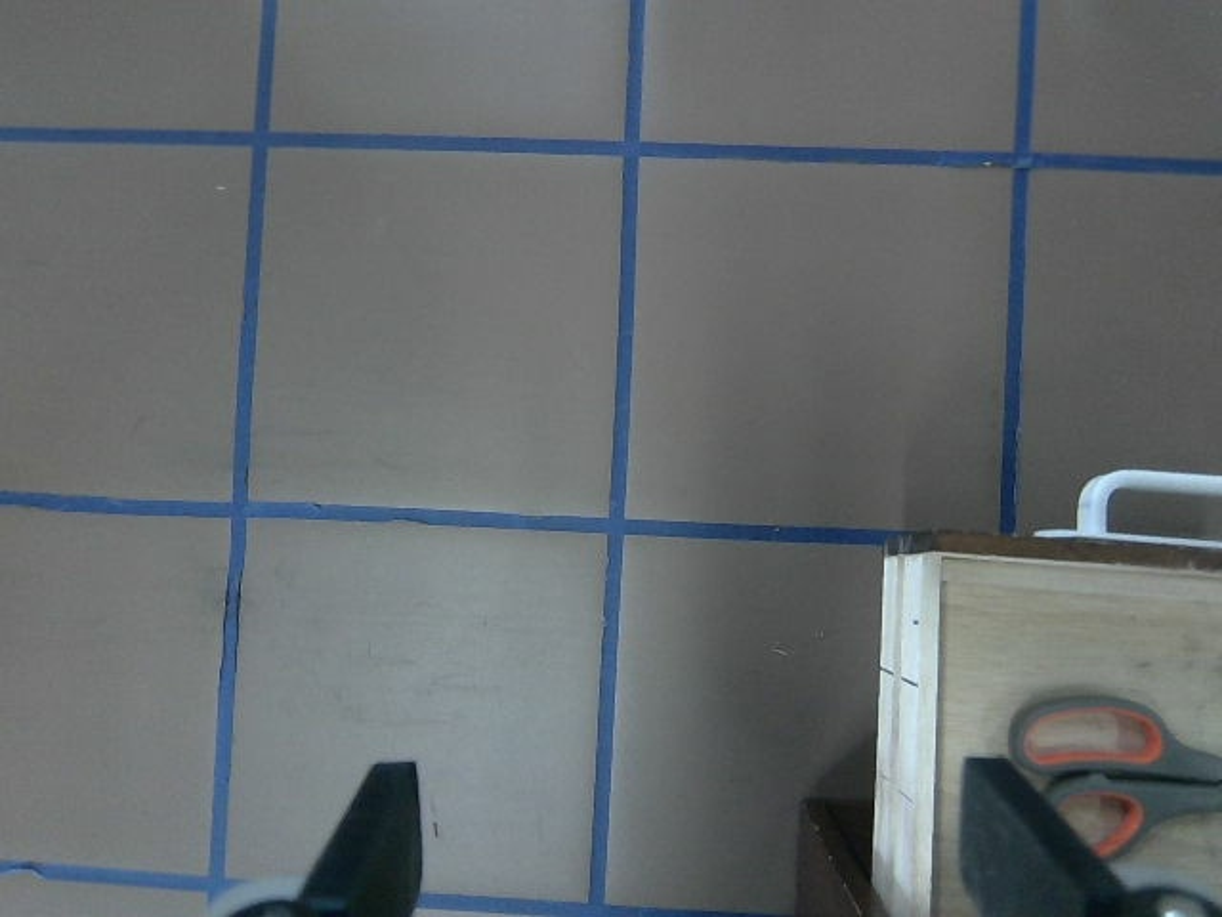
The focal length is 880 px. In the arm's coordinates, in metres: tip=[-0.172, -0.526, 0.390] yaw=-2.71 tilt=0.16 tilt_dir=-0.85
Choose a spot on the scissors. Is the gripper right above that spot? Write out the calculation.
Scissors: at (1121, 774)
Going straight down, the gripper lands at: (665, 581)
Offset right in the image ~ 0.212 m
Offset up in the image ~ -0.080 m
Image right, in the arm's axes = (cos(yaw), sin(yaw)) = (cos(-2.71), sin(-2.71)) = (-0.908, -0.418)
Image up, in the arm's axes = (-sin(yaw), cos(yaw)) = (0.418, -0.908)
Move = offset right * image right + offset up * image up = 0.212 * (-0.908, -0.418) + (-0.080) * (0.418, -0.908) = (-0.226, -0.016) m
Goal = tip + move = (-0.172, -0.526) + (-0.226, -0.016) = (-0.398, -0.542) m
Length of the move = sqrt((-0.226)**2 + (-0.016)**2) = 0.227 m
Lined up (within 0.02 m)? 0.227 >= 0.02, so no
